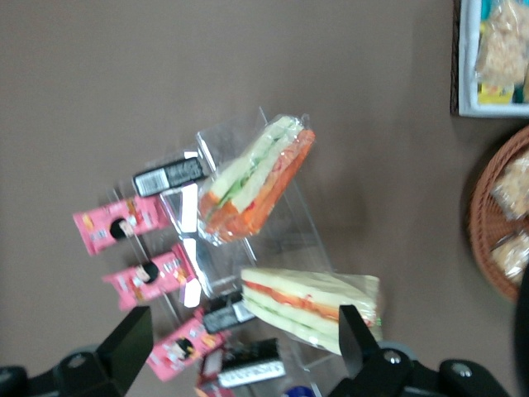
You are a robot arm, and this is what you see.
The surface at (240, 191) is 0.247 m above the table.
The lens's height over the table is 0.492 m.
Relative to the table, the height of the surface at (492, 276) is 0.044 m.
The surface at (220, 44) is 0.000 m above the table.
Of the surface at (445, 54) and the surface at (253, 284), the surface at (253, 284) is higher.
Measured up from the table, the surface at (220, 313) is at 0.143 m.
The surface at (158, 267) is 0.066 m above the table.
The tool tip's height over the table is 0.342 m.
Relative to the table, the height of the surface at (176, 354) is 0.067 m.
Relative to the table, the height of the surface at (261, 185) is 0.230 m.
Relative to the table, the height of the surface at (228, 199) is 0.251 m.
